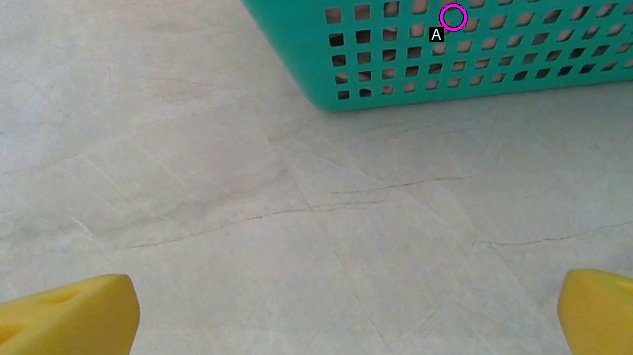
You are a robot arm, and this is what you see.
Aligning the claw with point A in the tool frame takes 4 cm to the right and 4 cm up.
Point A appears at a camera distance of 16 cm.
